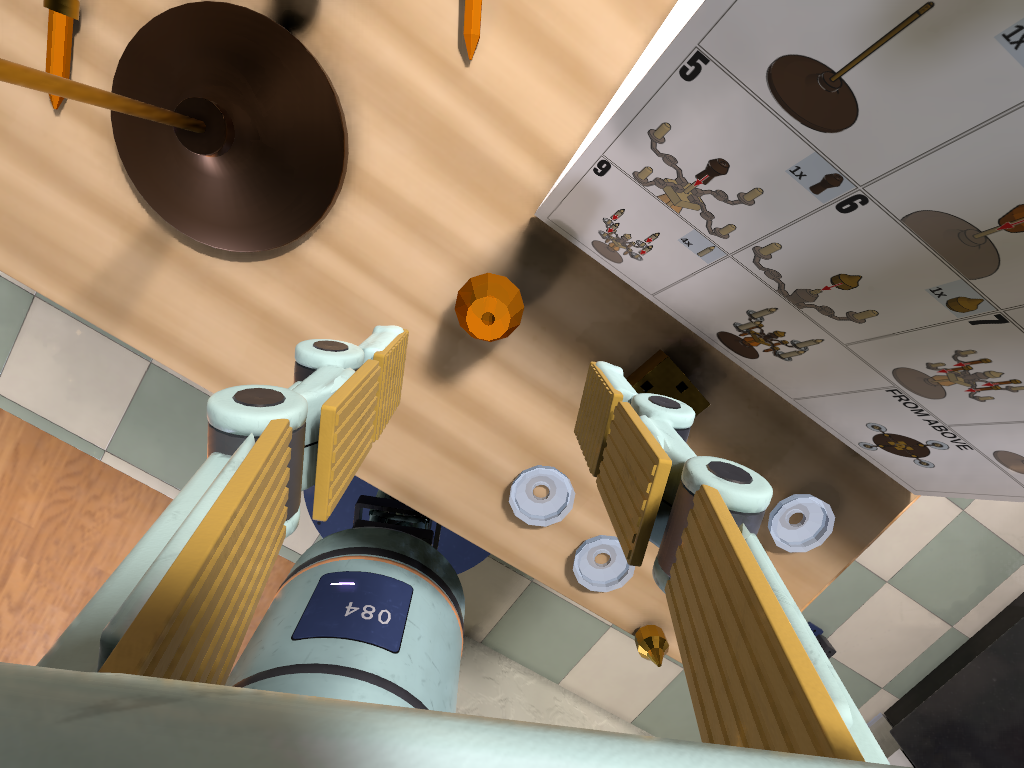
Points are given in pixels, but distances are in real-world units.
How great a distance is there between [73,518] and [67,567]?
0.173 meters

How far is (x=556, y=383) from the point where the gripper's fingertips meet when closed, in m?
0.249

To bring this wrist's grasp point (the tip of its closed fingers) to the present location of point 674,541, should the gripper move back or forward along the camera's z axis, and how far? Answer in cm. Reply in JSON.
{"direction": "back", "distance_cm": 6.8}

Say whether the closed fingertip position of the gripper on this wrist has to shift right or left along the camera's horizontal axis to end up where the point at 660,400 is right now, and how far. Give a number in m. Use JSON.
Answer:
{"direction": "right", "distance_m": 0.057}

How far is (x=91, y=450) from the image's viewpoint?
1.447 m

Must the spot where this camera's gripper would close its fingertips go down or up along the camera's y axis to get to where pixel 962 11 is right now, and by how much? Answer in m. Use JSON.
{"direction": "up", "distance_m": 0.128}

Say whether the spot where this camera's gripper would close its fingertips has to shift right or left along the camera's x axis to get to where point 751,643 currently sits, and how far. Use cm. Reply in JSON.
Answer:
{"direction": "right", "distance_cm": 4.5}

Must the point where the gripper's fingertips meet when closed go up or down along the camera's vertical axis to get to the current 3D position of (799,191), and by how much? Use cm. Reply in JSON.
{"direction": "up", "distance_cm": 10.2}

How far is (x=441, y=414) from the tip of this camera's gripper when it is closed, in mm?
258

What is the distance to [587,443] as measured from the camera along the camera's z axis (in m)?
0.204

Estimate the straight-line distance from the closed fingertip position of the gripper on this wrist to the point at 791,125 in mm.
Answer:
183

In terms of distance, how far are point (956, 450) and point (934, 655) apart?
188.8cm

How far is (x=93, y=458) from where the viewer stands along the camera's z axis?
145.4cm

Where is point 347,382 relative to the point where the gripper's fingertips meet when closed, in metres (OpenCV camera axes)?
(-0.038, -0.007, -0.055)

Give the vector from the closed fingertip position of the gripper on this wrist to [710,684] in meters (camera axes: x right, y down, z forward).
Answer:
(0.043, 0.048, -0.104)

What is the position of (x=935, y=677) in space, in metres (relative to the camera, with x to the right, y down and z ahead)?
(1.369, 0.949, 1.725)

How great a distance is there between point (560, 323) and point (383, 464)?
0.195 metres

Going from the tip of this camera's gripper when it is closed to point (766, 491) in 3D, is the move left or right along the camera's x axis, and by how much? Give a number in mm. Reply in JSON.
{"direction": "right", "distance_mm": 66}

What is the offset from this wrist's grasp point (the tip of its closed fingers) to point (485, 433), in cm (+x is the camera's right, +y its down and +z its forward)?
(-1.6, 3.6, 25.8)

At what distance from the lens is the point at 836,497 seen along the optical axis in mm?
484
